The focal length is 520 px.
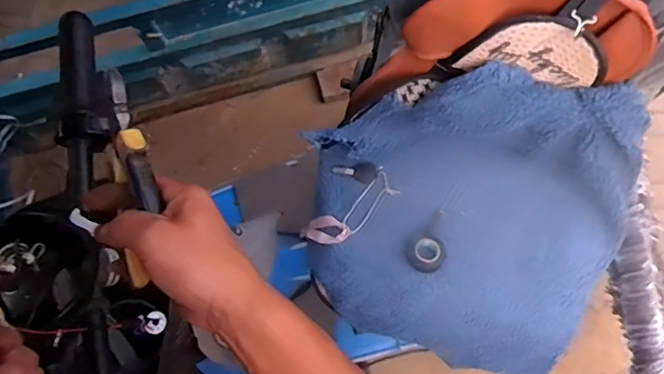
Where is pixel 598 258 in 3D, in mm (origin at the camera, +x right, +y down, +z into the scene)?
(421, 113, 819)

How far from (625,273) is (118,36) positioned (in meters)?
1.18

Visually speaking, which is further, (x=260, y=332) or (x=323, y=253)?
(x=323, y=253)

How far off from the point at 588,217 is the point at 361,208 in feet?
1.15

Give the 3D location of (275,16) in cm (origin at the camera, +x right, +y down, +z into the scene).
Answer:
(-13.7, -41.4, 125.3)

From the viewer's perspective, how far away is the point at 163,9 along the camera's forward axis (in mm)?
1118

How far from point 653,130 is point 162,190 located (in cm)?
222.4

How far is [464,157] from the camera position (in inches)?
32.38

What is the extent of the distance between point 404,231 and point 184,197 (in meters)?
0.54

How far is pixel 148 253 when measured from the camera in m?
0.31

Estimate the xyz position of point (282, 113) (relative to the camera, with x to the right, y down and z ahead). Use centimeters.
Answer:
(-14.2, -21.2, 148.7)

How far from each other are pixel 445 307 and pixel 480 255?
0.10 metres

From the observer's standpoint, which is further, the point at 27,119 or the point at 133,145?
the point at 27,119

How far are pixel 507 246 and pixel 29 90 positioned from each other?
1153 mm

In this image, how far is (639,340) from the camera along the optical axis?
100.2 cm

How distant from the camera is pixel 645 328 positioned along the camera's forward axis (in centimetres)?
99.6

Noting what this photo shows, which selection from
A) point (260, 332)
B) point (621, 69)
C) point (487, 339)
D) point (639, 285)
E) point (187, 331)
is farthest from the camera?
point (639, 285)

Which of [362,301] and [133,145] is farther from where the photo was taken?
[362,301]

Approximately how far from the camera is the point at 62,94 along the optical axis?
1.31m

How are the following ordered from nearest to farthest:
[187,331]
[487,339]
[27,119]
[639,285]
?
[187,331], [487,339], [639,285], [27,119]

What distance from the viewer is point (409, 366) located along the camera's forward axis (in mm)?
1328

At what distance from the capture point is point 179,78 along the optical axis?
4.632 ft

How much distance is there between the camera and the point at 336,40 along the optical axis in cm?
139.1
